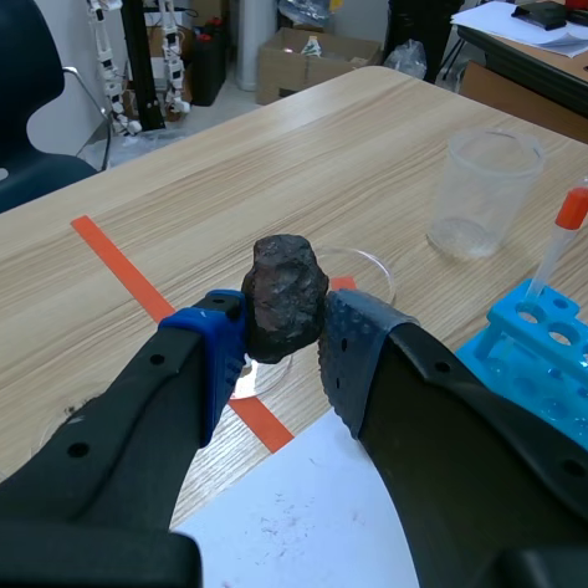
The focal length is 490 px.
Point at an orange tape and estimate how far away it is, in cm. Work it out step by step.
Pixel: (251, 409)
Endpoints: (240, 399), (284, 445)
Size in the image = √((284 − 240)² + (445 − 399)²) = 64 px
Physical size ≈ 4.6 cm
Distance from the camera = focal length × physical size / size in the image = 490 × 4.6 / 64 = 35.2 cm
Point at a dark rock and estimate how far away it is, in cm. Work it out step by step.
Pixel: (284, 286)
Endpoints: (285, 235), (285, 356)
Size in the image = 356 − 235 = 121 px
Physical size ≈ 3.5 cm
Distance from the camera = focal length × physical size / size in the image = 490 × 3.5 / 121 = 14.2 cm
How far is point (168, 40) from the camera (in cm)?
184.9
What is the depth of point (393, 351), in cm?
11.0
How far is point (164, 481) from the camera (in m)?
0.10
